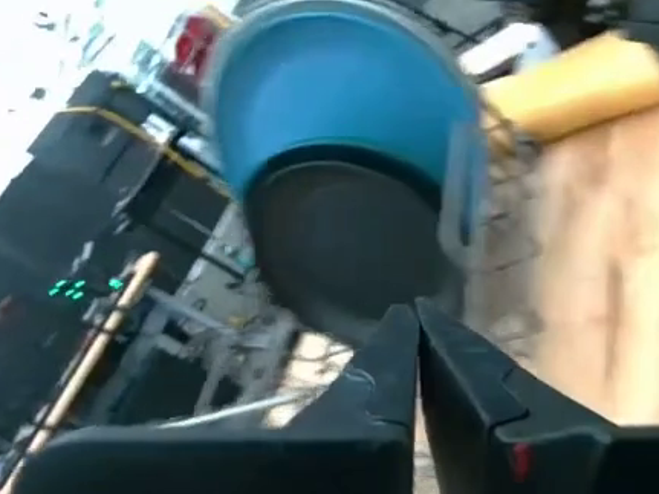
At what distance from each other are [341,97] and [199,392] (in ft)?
8.055

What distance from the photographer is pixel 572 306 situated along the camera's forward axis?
1.180ft

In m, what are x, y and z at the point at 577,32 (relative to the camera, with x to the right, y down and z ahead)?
(0.239, -0.207, 0.456)

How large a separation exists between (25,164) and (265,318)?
1.480m

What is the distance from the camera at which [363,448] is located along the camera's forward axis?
0.116 feet

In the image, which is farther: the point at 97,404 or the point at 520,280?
the point at 97,404

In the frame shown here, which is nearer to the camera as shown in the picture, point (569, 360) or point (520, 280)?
point (569, 360)

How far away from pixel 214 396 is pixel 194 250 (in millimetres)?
906

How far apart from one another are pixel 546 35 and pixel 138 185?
2.624 metres

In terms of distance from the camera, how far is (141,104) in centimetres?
270.4

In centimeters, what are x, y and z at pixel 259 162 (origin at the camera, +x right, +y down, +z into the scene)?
(-6.0, -7.3, 43.7)

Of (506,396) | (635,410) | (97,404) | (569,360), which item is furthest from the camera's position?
(97,404)

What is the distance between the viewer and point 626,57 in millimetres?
401

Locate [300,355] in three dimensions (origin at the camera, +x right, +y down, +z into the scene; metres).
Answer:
(-0.036, 0.140, 0.645)

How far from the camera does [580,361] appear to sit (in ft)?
1.084

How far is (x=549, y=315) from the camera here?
371 millimetres

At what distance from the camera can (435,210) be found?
39.2 centimetres

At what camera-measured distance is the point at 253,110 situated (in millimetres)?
416

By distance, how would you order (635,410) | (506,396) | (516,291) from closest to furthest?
(506,396), (635,410), (516,291)

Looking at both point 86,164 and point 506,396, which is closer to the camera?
point 506,396

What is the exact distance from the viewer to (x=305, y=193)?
1.394 ft

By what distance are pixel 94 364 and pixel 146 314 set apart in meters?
0.378

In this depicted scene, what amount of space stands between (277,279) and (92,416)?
231.4 cm
